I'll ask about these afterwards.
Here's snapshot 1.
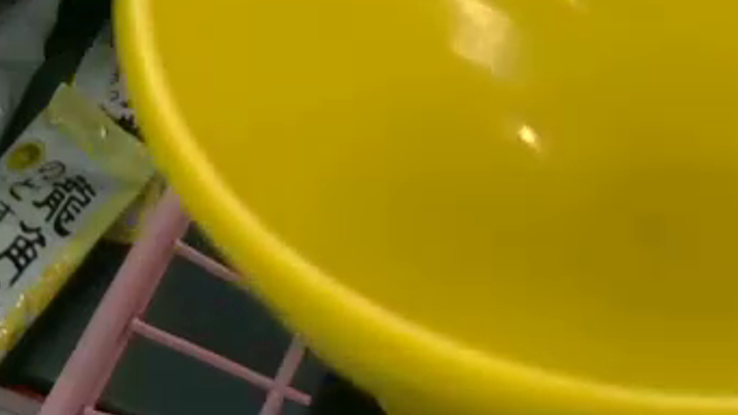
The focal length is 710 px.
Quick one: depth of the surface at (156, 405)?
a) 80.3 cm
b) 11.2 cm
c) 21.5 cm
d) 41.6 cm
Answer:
d
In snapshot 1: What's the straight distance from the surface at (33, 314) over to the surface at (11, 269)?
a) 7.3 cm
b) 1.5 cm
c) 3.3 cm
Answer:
c
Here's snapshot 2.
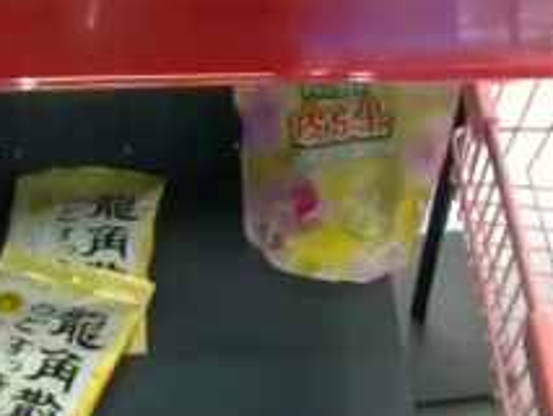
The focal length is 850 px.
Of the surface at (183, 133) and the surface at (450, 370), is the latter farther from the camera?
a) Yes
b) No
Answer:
a
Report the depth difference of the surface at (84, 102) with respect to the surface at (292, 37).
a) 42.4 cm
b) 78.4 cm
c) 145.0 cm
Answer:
a
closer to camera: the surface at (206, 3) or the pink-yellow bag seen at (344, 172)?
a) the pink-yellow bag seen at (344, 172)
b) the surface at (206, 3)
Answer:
b
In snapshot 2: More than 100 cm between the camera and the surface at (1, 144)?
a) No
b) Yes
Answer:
a
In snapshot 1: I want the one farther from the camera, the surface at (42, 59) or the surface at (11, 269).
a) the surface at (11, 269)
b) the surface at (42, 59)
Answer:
b
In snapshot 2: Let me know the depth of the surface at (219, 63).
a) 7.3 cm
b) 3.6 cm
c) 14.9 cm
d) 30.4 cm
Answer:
d
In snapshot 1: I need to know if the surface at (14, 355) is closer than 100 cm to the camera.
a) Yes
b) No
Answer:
a
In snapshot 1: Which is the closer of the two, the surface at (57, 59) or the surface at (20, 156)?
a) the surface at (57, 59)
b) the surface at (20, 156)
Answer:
b
